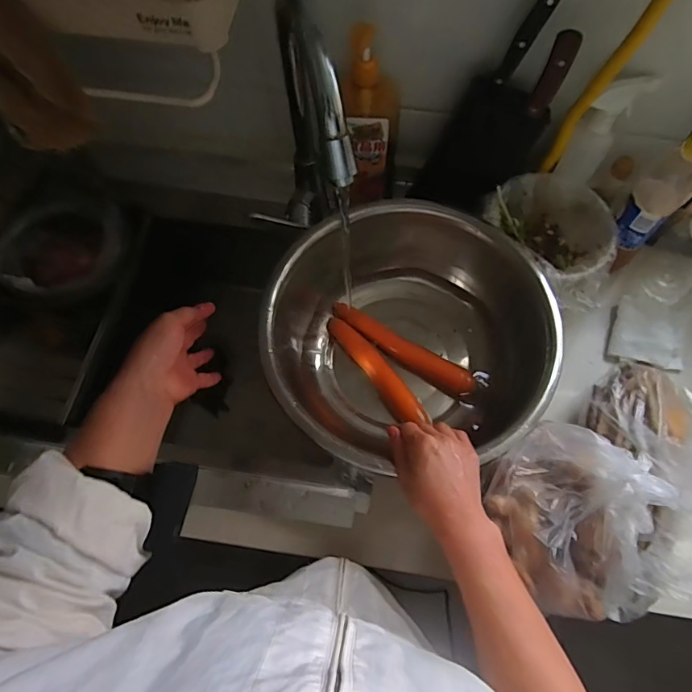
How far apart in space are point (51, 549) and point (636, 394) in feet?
2.020

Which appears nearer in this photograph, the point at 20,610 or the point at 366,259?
the point at 20,610

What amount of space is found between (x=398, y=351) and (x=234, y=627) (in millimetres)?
427

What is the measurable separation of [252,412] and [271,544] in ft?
0.901

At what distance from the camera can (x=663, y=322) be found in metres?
0.644

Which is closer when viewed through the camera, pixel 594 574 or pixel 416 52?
pixel 594 574

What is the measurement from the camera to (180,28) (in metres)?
0.508

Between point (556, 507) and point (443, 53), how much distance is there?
81.8 centimetres

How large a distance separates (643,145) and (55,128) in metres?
0.745

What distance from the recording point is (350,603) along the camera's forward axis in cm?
45.8

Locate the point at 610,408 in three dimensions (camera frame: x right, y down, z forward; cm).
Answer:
(32.5, 7.7, 56.6)

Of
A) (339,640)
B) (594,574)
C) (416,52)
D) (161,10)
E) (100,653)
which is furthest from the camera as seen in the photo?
(416,52)

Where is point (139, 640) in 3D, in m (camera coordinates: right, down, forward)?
(-0.112, 0.160, 0.257)

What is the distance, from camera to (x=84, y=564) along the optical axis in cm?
34.1

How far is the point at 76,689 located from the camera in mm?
217

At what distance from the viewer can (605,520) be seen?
44.1cm

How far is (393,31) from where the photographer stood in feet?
2.973

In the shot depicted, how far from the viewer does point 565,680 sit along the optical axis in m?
0.346

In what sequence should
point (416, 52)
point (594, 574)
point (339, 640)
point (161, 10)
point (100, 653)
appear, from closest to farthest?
1. point (100, 653)
2. point (339, 640)
3. point (594, 574)
4. point (161, 10)
5. point (416, 52)

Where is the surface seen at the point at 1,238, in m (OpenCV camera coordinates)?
(-0.486, -0.150, 0.699)

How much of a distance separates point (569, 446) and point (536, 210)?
0.374 meters

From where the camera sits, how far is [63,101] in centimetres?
54.7

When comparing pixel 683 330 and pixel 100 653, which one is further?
pixel 683 330
